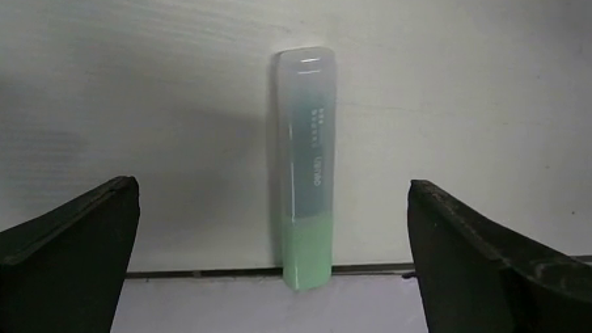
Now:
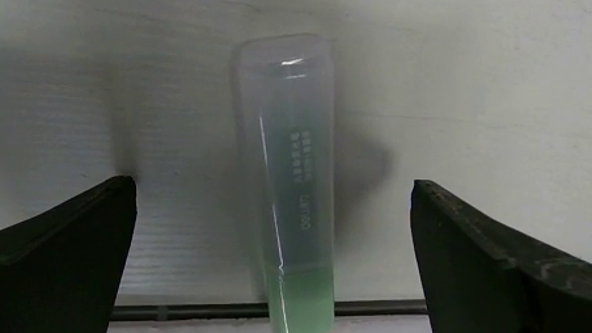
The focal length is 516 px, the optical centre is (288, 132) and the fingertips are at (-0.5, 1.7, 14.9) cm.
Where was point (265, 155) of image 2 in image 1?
[290, 129]
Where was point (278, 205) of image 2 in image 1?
[295, 166]
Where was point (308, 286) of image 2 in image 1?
[314, 234]
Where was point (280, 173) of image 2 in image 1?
[301, 141]
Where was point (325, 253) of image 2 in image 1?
[328, 206]
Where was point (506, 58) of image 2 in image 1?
[441, 66]
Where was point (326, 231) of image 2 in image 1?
[328, 189]
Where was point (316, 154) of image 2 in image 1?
[326, 127]
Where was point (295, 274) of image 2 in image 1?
[304, 224]
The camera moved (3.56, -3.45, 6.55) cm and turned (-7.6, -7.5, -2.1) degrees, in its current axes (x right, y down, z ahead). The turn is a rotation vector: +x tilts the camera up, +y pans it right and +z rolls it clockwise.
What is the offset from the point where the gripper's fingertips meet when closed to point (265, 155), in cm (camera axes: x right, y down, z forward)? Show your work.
Match in image 1: (290, 129)
Lens distortion: small
Without the rotation = (290, 129) rotated by (7.6, 7.5, 2.1) degrees = (360, 61)
Disparity in x = 360 - 265 = 95 px
Pixels from centre = 360 - 288 = 72 px
Depth = (focal length * move right - pixels from centre * move ahead) / disparity = (516 * 3.56 - 72 * 6.55) / 95 = (1836.96 - 471.6) / 95 = 1365.36 / 95 = 14.4 cm
Right of the camera = (x - centre x) * depth / focal length = (265 - 288) * 14.4 / 516 = -0.6 cm
Down from the camera = (y - centre y) * depth / focal length = (155 - 132) * 14.4 / 516 = 0.6 cm
Offset = (right, down, depth) - fingertips = (-0.6, 0.6, 14.4) - (-0.5, 1.7, 14.9) = (-0.1, -1.1, -0.5) cm
Would closing now pinch that exact spot? maybe
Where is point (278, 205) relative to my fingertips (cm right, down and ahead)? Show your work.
Match in image 1: (295, 166)
Lens distortion: small
Without the rotation = (295, 166) rotated by (7.6, 7.5, 2.1) degrees = (363, 99)
Disparity in y = 99 - 205 = -106 px
Pixels from centre = 99 - 132 = -33 px
Depth = (focal length * move down - pixels from centre * move ahead) / disparity = (516 * (-3.45) - (-33) * 6.55) / (-106) = (-1780.2 - (-216.15)) / (-106) = -1564.05 / (-106) = 14.8 cm
Right of the camera = (x - centre x) * depth / focal length = (278 - 288) * 14.8 / 516 = -0.3 cm
Down from the camera = (y - centre y) * depth / focal length = (205 - 132) * 14.8 / 516 = 2.1 cm
Offset = (right, down, depth) - fingertips = (-0.3, 2.1, 14.8) - (-0.5, 1.7, 14.9) = (0.2, 0.4, -0.1) cm
Would closing now pinch that exact spot? yes
